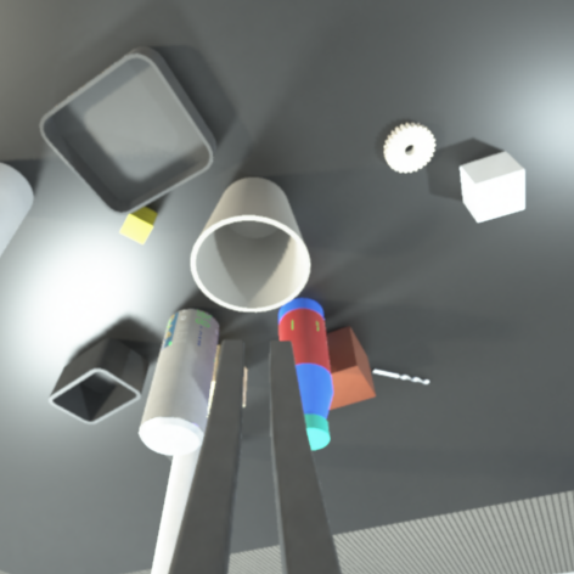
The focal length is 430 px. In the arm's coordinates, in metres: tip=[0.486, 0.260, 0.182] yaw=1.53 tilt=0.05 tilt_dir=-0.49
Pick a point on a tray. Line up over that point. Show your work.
Tray: at (130, 133)
Spot straight below the gripper: (266, 106)
Offset right in the image ≈ -0.101 m
Offset up in the image ≈ -0.020 m
Image right, in the arm's axes = (cos(yaw), sin(yaw)) = (cos(1.53), sin(1.53)) = (0.041, 0.999)
Image up, in the arm's axes = (-sin(yaw), cos(yaw)) = (-0.999, 0.041)
Move = offset right × image right + offset up × image up = -0.101 × (0.041, 0.999) + (-0.020) × (-0.999, 0.041) = (0.016, -0.102) m
Goal = tip + move = (0.486, 0.260) + (0.016, -0.102) = (0.502, 0.158) m
Distance to move = √(0.016² + (-0.102)²) = 0.103 m
Lined up to begin with (within 0.02 m)? 0.103 ≥ 0.02, so no
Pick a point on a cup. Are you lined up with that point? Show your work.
Cup: at (251, 249)
Spot straight below the gripper: (266, 106)
Offset right in the image ≈ -0.011 m
Offset up in the image ≈ -0.112 m
Image right, in the arm's axes = (cos(yaw), sin(yaw)) = (cos(1.53), sin(1.53)) = (0.041, 0.999)
Image up, in the arm's axes = (-sin(yaw), cos(yaw)) = (-0.999, 0.041)
Move = offset right × image right + offset up × image up = -0.011 × (0.041, 0.999) + (-0.112) × (-0.999, 0.041) = (0.111, -0.016) m
Goal = tip + move = (0.486, 0.260) + (0.111, -0.016) = (0.597, 0.244) m
Distance to move = √(0.111² + (-0.016)²) = 0.112 m
Lined up (within 0.02 m)? 0.112 ≥ 0.02, so no
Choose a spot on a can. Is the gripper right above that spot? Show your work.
Can: at (181, 384)
Spot straight below the gripper: (266, 106)
Offset right in the image ≈ -0.067 m
Offset up in the image ≈ -0.196 m
Image right, in the arm's axes = (cos(yaw), sin(yaw)) = (cos(1.53), sin(1.53)) = (0.041, 0.999)
Image up, in the arm's axes = (-sin(yaw), cos(yaw)) = (-0.999, 0.041)
Move = offset right × image right + offset up × image up = -0.067 × (0.041, 0.999) + (-0.196) × (-0.999, 0.041) = (0.193, -0.075) m
Goal = tip + move = (0.486, 0.260) + (0.193, -0.075) = (0.679, 0.185) m
Distance to move = √(0.193² + (-0.075)²) = 0.207 m
Lined up (within 0.02 m)? 0.207 ≥ 0.02, so no
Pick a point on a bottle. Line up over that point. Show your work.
Bottle: at (310, 363)
Spot straight below the gripper: (266, 106)
Offset right in the image ≈ 0.040 m
Offset up in the image ≈ -0.182 m
Image right, in the arm's axes = (cos(yaw), sin(yaw)) = (cos(1.53), sin(1.53)) = (0.041, 0.999)
Image up, in the arm's axes = (-sin(yaw), cos(yaw)) = (-0.999, 0.041)
Move = offset right × image right + offset up × image up = 0.040 × (0.041, 0.999) + (-0.182) × (-0.999, 0.041) = (0.183, 0.032) m
Goal = tip + move = (0.486, 0.260) + (0.183, 0.032) = (0.669, 0.292) m
Distance to move = √(0.183² + 0.032²) = 0.186 m
Lined up to begin with (within 0.02 m)? 0.186 ≥ 0.02, so no
